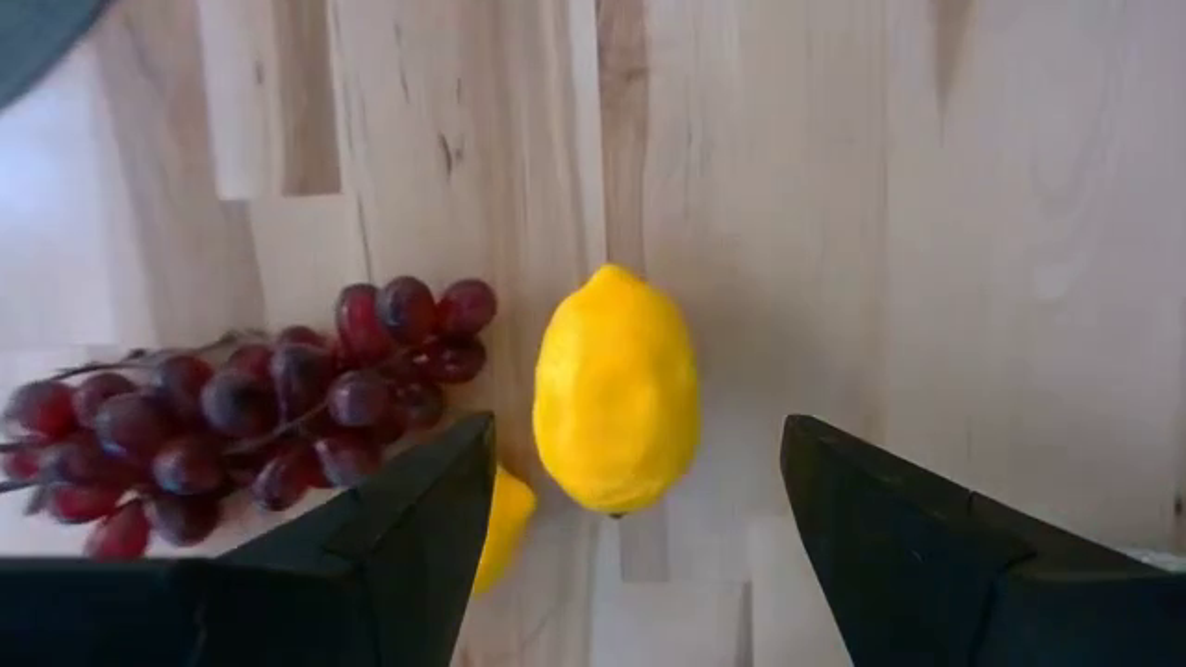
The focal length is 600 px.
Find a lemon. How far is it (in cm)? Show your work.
Position in the image: (616, 412)
Edges: (616, 265), (616, 514)
Span in the image = 514 - 265 = 249 px
True span: about 6.6 cm
Depth = focal length * true span / span in the image = 600 * 6.6 / 249 = 15.9 cm
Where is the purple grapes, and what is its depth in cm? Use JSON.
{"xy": [221, 417], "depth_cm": 16.7}
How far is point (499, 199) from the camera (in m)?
0.194
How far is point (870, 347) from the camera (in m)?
0.192
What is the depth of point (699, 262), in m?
0.192
